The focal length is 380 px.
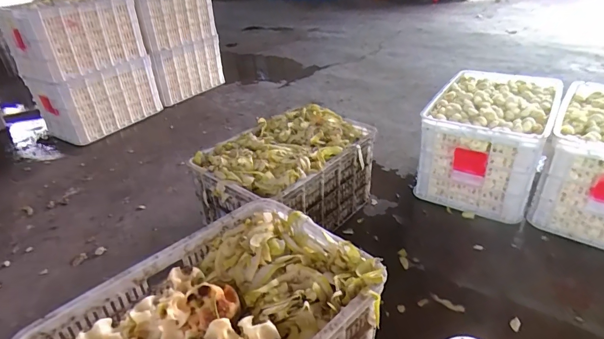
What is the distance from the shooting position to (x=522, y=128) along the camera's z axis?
3.581ft

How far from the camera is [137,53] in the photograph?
6.826 feet

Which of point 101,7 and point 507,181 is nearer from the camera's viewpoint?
point 507,181

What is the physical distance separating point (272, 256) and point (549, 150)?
0.834m

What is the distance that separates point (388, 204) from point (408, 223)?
124 mm

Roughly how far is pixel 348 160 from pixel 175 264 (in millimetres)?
582

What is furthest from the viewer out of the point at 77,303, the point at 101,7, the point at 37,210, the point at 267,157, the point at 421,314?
the point at 101,7

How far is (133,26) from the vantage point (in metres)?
1.983

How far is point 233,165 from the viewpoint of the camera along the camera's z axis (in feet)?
3.368

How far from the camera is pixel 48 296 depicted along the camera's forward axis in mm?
1071

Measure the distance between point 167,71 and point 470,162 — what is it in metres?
1.696

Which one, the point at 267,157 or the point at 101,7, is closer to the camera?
the point at 267,157

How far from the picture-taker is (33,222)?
131.7 cm

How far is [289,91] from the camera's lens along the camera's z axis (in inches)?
86.95

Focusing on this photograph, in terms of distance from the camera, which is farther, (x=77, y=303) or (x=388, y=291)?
(x=388, y=291)

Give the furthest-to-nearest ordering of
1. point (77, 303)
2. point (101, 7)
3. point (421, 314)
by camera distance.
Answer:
point (101, 7) → point (421, 314) → point (77, 303)

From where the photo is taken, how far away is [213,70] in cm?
247.3

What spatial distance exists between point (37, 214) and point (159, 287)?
2.942 ft

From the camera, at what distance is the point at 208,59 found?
2.425m

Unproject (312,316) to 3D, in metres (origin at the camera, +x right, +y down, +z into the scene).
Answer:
(0.017, 0.243, 0.629)

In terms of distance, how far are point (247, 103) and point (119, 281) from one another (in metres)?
1.596

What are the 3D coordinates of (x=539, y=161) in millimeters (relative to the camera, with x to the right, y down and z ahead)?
(671, -24, 1079)

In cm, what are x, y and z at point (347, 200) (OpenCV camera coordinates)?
(14.7, 9.9, 122.5)
